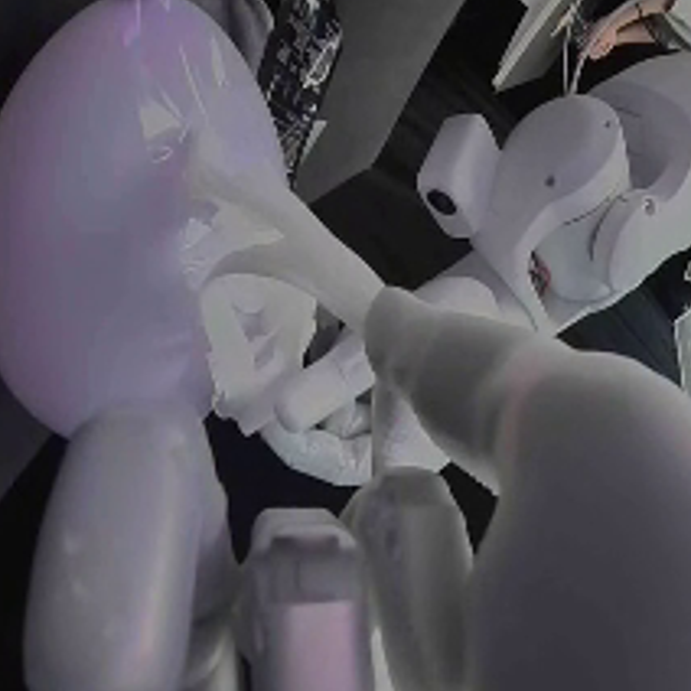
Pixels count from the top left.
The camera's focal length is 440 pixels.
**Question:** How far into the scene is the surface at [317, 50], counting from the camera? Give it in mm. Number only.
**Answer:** 366

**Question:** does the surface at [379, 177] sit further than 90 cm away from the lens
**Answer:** yes

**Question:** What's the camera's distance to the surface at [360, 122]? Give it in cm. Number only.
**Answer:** 63.2

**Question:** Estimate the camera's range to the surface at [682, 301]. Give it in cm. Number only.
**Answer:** 228.5

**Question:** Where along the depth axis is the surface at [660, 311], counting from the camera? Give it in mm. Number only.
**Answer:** 2314

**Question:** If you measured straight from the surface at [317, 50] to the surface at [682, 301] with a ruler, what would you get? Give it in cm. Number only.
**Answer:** 288.8

